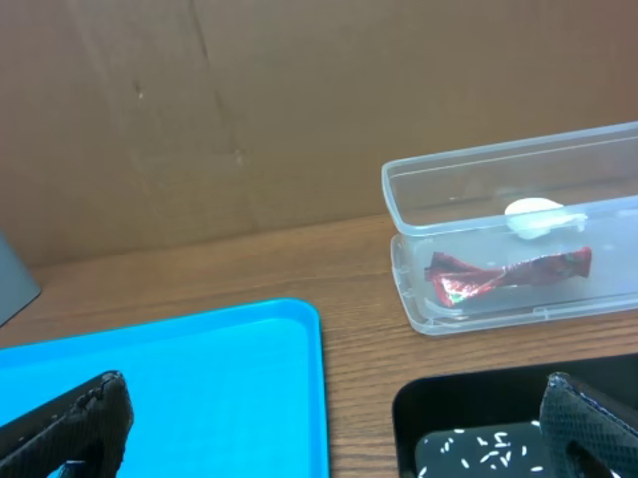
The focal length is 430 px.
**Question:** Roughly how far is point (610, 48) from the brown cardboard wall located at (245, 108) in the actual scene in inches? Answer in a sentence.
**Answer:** The direct distance between point (610, 48) and the brown cardboard wall located at (245, 108) works out to 18.4 inches.

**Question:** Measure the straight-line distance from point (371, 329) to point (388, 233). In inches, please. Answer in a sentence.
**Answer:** Point (388, 233) lies at a distance from point (371, 329) of about 7.9 inches.

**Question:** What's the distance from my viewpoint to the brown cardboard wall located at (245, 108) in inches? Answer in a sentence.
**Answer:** Seen from the camera, the brown cardboard wall located at (245, 108) lies at a depth of 22.5 inches.

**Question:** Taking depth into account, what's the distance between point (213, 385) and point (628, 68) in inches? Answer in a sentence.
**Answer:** The distance separating point (213, 385) and point (628, 68) is roughly 23.9 inches.

